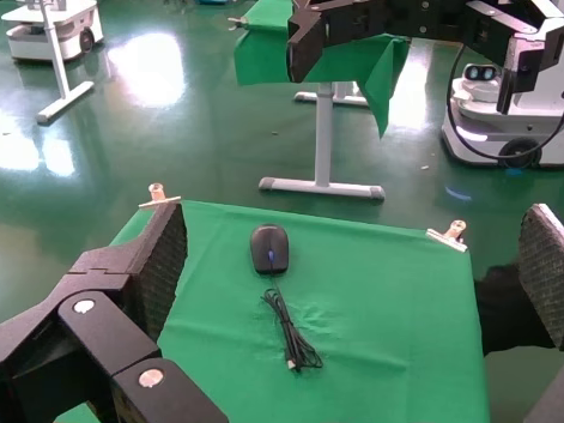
**Am I right that the small black oval wired mouse is wider than 3.7 centimeters?
(A) No (B) Yes**
(B) Yes

**How far back from the lens is the small black oval wired mouse?
(A) 80.1 centimeters (B) 35.3 centimeters (C) 53.2 centimeters**
(A) 80.1 centimeters

